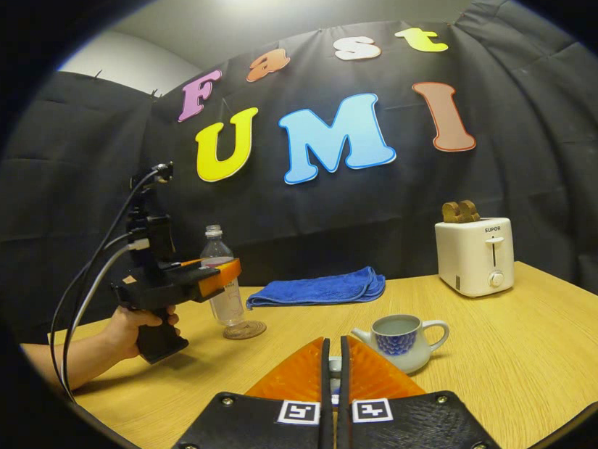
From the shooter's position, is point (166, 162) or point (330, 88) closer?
point (330, 88)

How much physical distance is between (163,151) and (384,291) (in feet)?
3.832

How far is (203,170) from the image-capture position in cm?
83.5

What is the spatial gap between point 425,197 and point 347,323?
43.9cm

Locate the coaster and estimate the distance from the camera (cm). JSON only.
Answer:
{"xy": [246, 329], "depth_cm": 40.1}

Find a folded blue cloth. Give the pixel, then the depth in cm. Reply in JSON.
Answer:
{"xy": [321, 288], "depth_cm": 56.4}

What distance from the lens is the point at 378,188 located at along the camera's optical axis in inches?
24.30

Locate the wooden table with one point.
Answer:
(541, 378)

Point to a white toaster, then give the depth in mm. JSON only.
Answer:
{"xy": [472, 256], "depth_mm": 325}

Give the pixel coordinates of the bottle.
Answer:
(218, 252)

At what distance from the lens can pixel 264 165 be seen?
29.60 inches

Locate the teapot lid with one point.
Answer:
[335,368]

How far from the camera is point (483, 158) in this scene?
506mm

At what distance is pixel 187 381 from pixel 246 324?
207 mm

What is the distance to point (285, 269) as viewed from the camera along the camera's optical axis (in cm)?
72.7

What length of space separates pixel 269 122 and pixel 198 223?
0.498 meters

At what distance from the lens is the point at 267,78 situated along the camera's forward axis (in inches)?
32.16

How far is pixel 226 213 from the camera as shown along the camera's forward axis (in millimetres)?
799

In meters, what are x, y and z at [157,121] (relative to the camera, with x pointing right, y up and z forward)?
(-0.853, 0.686, 1.044)

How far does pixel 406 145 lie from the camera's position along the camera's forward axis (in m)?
0.593

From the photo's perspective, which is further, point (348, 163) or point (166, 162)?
point (166, 162)

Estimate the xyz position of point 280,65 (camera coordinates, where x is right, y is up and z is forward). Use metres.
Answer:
(-0.116, 0.806, 0.807)

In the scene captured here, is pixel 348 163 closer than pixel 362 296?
No
